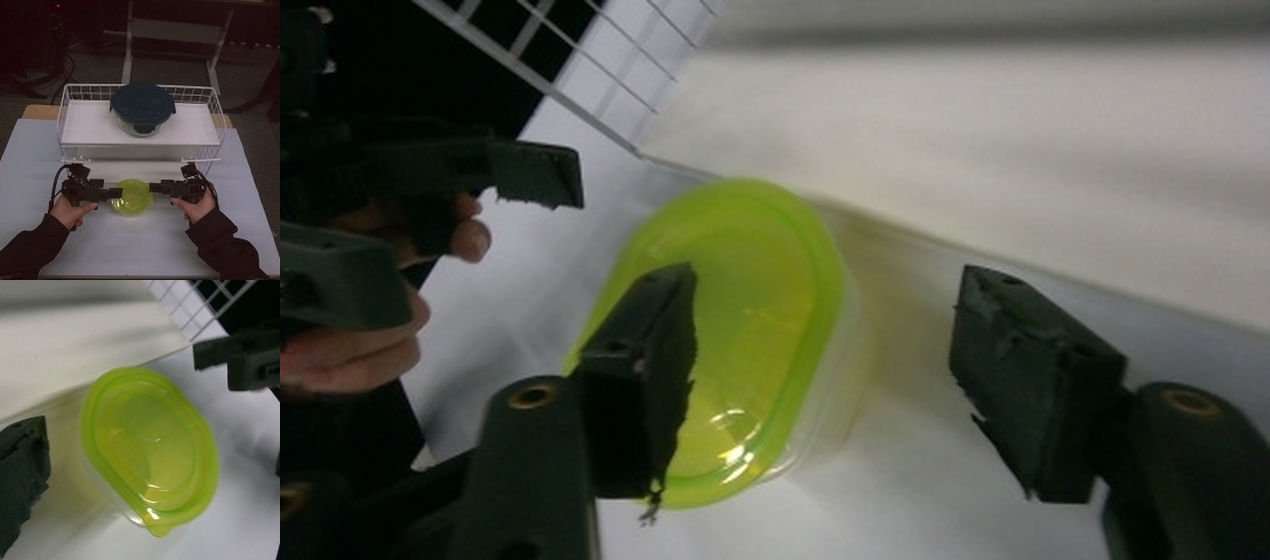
Measured in 3D, the distance from the spot at pixel <466, 363> to the lid at <748, 280> is 29.8 centimeters.
Measured in 3D, the distance from the spot at pixel <652, 291> to the spot at pixel <1007, 117> is 14.6 centimeters.
Measured in 3D, the distance from the spot at pixel <961, 538> to the spot at pixel <586, 464> is 13.0 centimeters.
Measured in 3D, the distance from the spot at pixel <753, 330> to the spot at pixel <705, 279> is 3.0 centimeters.
